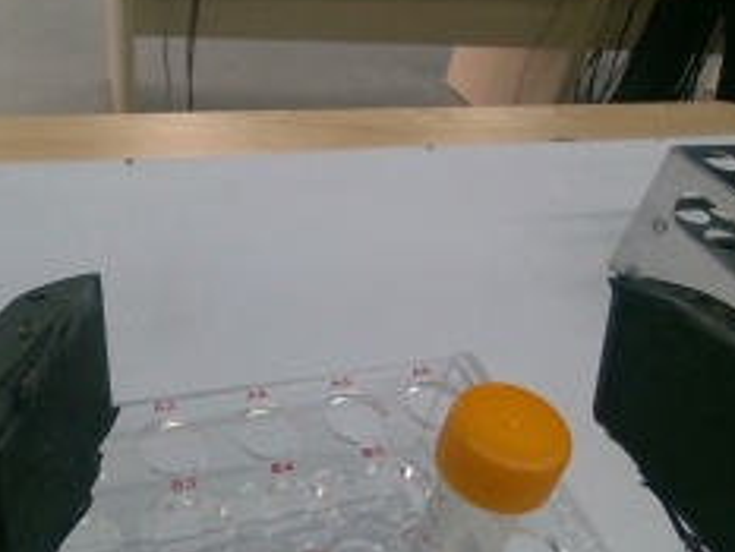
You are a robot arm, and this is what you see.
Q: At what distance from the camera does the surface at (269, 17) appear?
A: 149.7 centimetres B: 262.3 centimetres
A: A
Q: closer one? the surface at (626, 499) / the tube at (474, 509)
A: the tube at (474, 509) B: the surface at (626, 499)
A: A
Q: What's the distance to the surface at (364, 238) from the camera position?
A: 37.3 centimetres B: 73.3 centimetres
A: A
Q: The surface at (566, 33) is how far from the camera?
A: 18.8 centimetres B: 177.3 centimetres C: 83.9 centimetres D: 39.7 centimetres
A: B
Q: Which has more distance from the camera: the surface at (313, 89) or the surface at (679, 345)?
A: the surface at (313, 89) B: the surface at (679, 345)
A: A
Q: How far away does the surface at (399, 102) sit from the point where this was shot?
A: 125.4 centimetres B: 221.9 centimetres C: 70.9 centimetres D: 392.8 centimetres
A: B
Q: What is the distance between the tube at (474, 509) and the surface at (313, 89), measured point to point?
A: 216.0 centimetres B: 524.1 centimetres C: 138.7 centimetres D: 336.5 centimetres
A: A
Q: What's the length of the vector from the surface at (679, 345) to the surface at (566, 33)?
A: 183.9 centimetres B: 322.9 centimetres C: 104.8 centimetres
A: A
